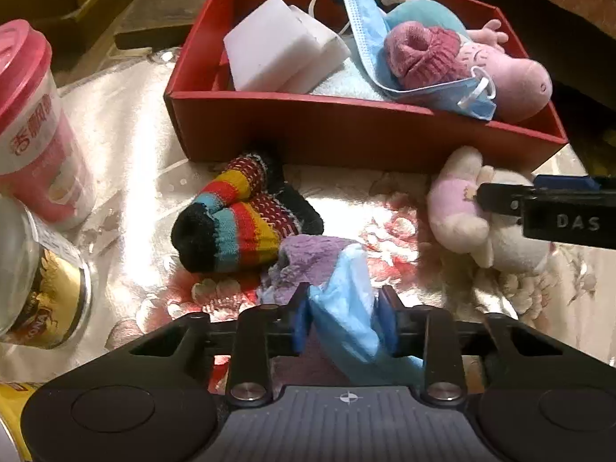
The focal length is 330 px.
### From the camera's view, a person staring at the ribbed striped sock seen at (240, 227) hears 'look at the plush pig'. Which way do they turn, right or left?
right

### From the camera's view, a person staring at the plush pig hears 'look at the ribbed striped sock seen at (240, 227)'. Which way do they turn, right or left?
left

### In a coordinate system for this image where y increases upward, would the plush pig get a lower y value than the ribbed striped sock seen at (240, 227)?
no

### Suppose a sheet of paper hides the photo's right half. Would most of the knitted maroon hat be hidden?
yes

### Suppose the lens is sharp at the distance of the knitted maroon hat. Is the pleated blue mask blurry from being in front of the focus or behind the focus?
in front of the focus

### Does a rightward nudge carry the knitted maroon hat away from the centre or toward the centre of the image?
away from the centre

